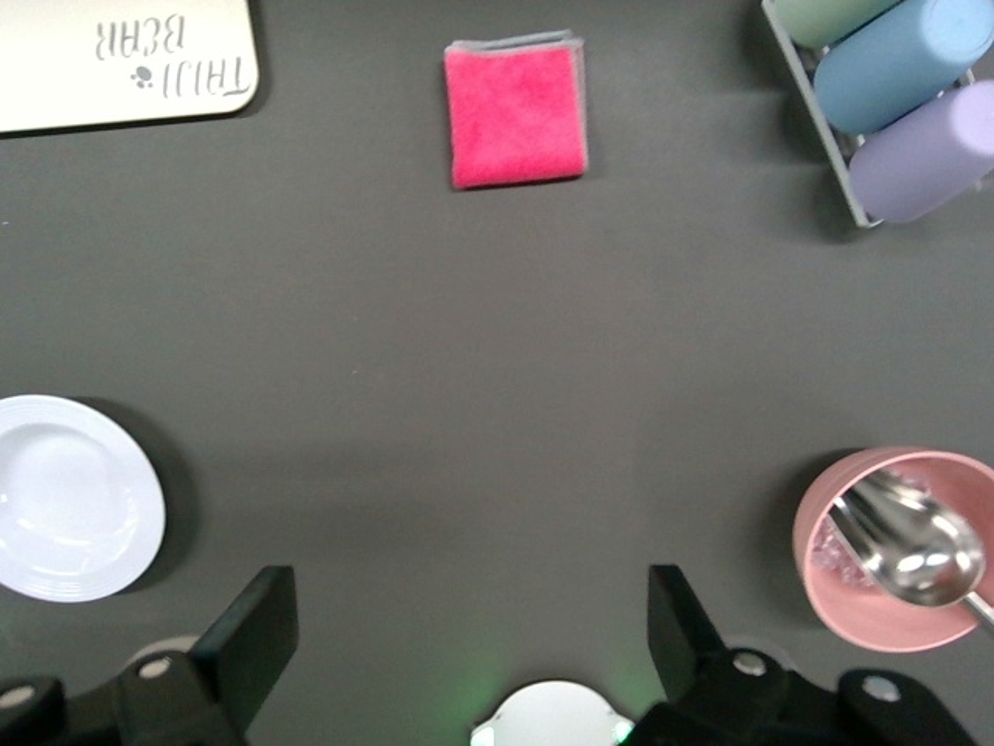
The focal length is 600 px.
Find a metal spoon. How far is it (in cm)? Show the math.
Pixel: (915, 544)
Edge pixels: (893, 594), (951, 510)
Size in the image = √((951 − 893)² + (594 − 510)²) = 102 px
Actual size ≈ 9.4 cm
Distance from the camera = focal length × actual size ÷ size in the image = 600 × 9.4 ÷ 102 = 55.3 cm
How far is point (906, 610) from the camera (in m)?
0.589
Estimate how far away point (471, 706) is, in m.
0.674
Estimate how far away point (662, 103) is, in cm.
53.9
